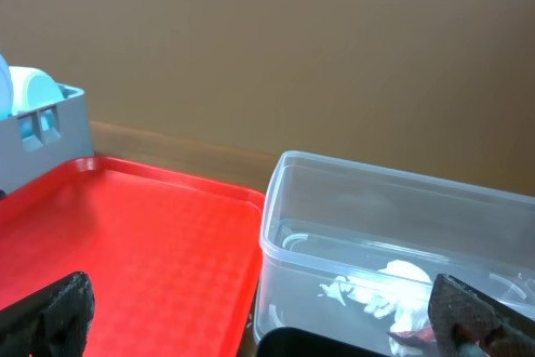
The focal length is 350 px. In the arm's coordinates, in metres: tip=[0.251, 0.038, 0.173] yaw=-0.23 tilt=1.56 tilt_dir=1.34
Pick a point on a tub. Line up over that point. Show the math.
Tub: at (395, 239)
Where the gripper would land: below the picture
Gap right in the picture ≈ 0.182 m
Gap up in the picture ≈ 0.267 m
Picture right, in the arm's axes = (cos(yaw), sin(yaw)) = (cos(-0.23), sin(-0.23)) = (0.974, -0.228)
Picture up, in the arm's axes = (-sin(yaw), cos(yaw)) = (0.228, 0.974)
Move = gap right · picture right + gap up · picture up = 0.182 · (0.974, -0.228) + 0.267 · (0.228, 0.974) = (0.238, 0.219) m
Goal = tip + move = (0.251, 0.038) + (0.238, 0.219) = (0.489, 0.257) m
Length of the move = √(0.238² + 0.219²) = 0.323 m
Already lined up (within 0.02 m)? 0.323 ≥ 0.02, so no
